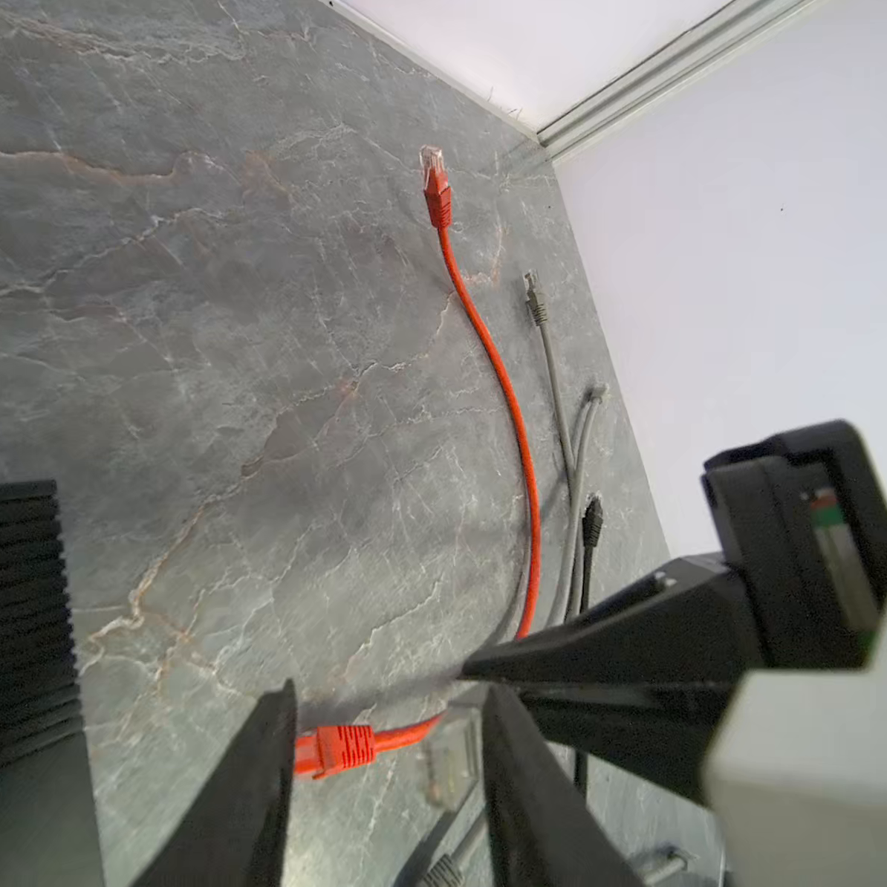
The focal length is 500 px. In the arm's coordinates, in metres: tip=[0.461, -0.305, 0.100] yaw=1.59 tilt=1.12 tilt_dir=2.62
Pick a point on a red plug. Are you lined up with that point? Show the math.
Red plug: pixel (432, 160)
Going straight down, the gripper lands at: (375, 724)
Gap right in the picture ≈ 0.080 m
Gap up in the picture ≈ 0.240 m
Picture right, in the arm's axes = (cos(yaw), sin(yaw)) = (cos(1.59), sin(1.59)) = (-0.019, 1.000)
Picture up, in the arm's axes = (-sin(yaw), cos(yaw)) = (-1.000, -0.019)
Move = gap right × picture right + gap up × picture up = 0.080 × (-0.019, 1.000) + 0.240 × (-1.000, -0.019) = (-0.242, 0.075) m
Target = tip + move = (0.461, -0.305) + (-0.242, 0.075) = (0.219, -0.230) m
Length of the move = √((-0.242)² + 0.075²) = 0.253 m
Lined up (within 0.02 m)? 0.253 ≥ 0.02, so no
